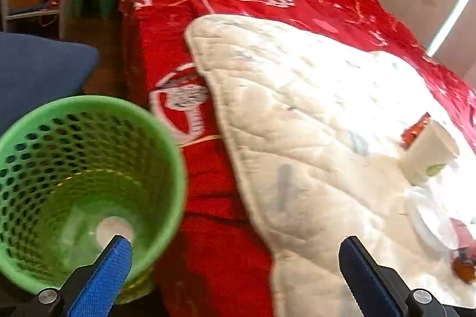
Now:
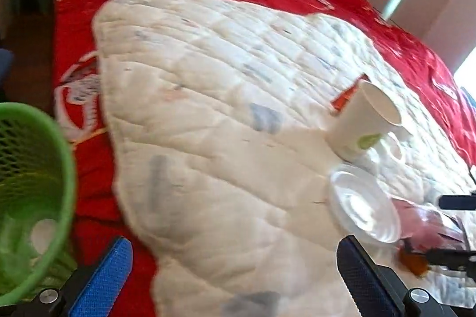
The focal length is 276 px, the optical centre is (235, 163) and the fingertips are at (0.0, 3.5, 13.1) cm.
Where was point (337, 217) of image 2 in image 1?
[416, 227]
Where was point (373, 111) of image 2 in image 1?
[441, 144]
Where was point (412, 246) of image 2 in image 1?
[467, 256]
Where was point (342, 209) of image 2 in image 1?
[423, 221]
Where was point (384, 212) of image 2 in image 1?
[444, 228]
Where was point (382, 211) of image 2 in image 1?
[442, 227]
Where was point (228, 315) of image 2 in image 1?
[343, 298]
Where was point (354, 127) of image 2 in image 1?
[423, 157]
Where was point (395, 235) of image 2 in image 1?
[454, 246]
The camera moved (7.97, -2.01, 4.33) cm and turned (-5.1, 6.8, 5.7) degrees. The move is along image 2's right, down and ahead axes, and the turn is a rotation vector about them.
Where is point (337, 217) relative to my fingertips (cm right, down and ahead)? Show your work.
Match in image 1: (416, 227)
Lens distortion: too large to triangulate
Depth ≈ 23.4 cm
Right of the camera ≈ 9.2 cm
Down from the camera ≈ 4.9 cm
From the fingertips = (right, down, depth) - fingertips = (9.2, 4.9, 23.4) - (0.0, 3.5, 13.1) = (9.2, 1.4, 10.3) cm
Between the fingers? no
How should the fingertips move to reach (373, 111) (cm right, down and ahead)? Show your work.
Match in image 1: (441, 144)
Lens distortion: too large to triangulate
Depth ≈ 26.0 cm
Right of the camera ≈ 14.4 cm
Down from the camera ≈ -5.4 cm
From the fingertips = (right, down, depth) - fingertips = (14.4, -5.4, 26.0) - (0.0, 3.5, 13.1) = (14.4, -8.9, 12.9) cm
Between the fingers? no
